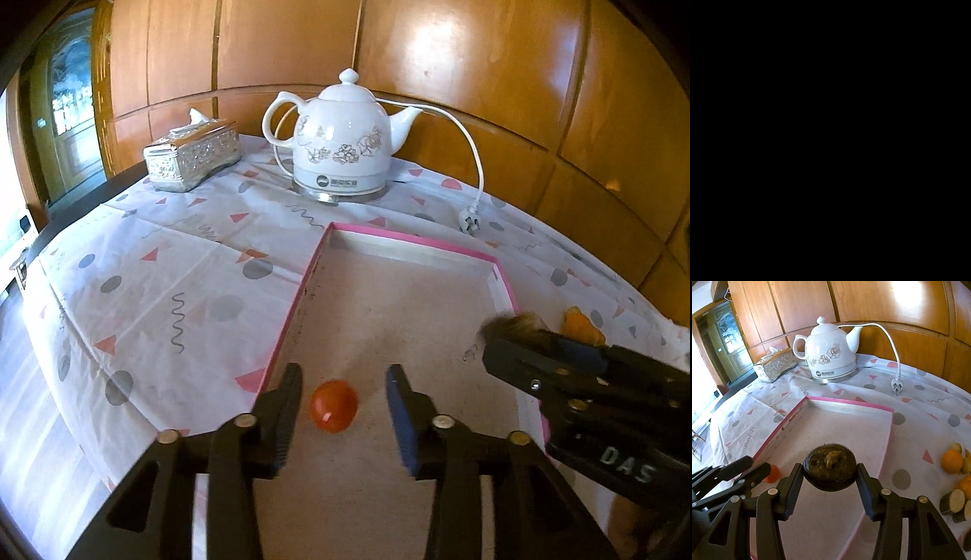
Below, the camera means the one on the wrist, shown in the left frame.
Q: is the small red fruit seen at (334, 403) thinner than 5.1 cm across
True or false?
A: True.
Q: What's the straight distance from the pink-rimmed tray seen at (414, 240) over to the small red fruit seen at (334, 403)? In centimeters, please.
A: 19.3
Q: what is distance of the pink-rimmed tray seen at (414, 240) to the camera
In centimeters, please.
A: 26.1
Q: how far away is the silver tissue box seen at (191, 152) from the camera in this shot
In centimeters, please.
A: 34.4
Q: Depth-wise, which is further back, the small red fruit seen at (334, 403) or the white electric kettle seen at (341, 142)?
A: white electric kettle
